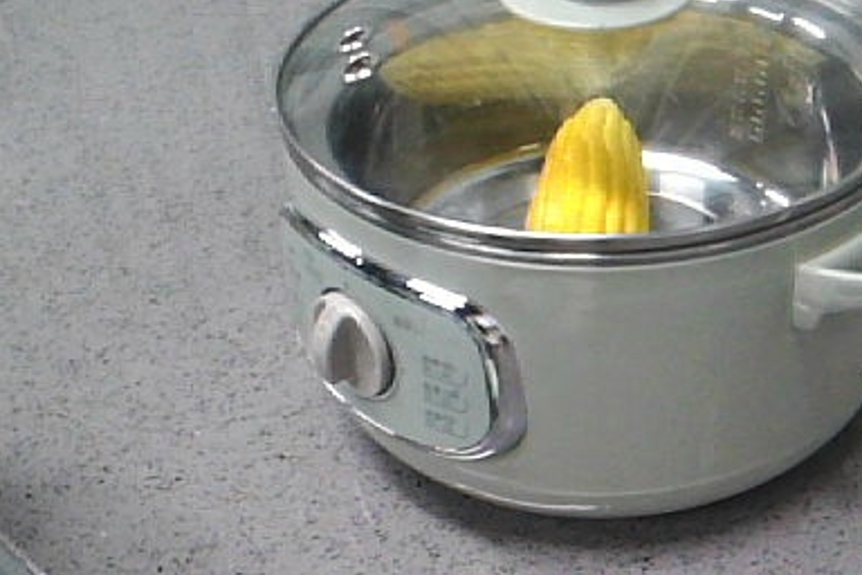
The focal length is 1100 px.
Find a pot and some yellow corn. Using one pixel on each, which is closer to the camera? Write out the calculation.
Pot: at (647, 371), depth: about 35.3 cm
Yellow corn: at (593, 178), depth: about 43.4 cm
Depths: 35.3 < 43.4
Closer to the camera: pot
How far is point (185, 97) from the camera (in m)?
0.689
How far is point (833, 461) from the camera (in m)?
0.449
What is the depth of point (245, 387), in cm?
49.3
